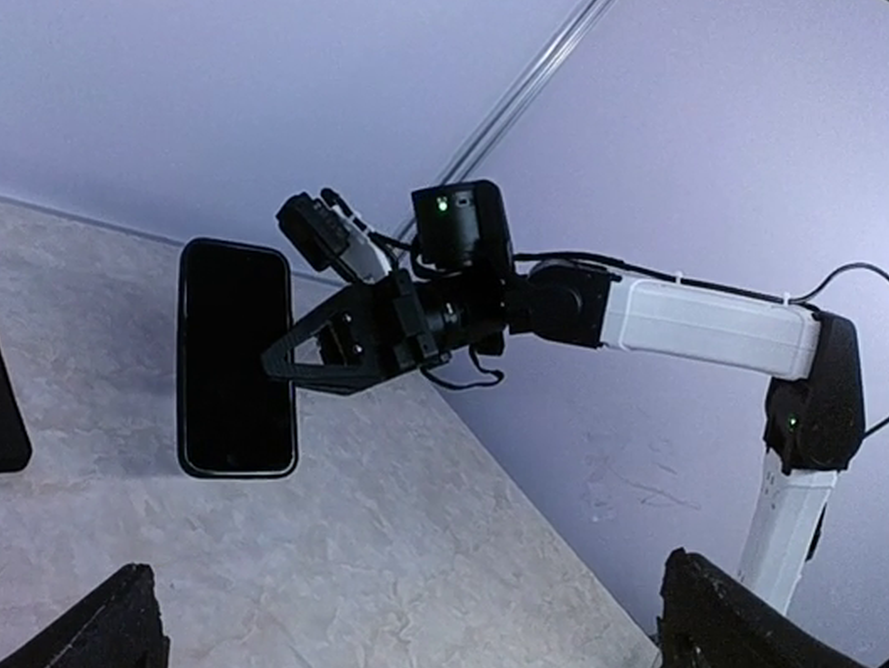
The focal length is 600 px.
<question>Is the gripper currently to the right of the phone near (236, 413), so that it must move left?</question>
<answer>yes</answer>
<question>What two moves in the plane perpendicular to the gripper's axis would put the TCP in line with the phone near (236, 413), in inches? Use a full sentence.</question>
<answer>It's 4.0 inches left and 4.8 inches down in the gripper's frame.</answer>
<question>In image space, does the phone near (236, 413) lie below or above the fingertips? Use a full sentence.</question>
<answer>The phone near (236, 413) appears above the fingertips in the picture.</answer>
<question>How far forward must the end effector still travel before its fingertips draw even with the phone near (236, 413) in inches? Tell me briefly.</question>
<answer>I'd say 8.6 inches.</answer>
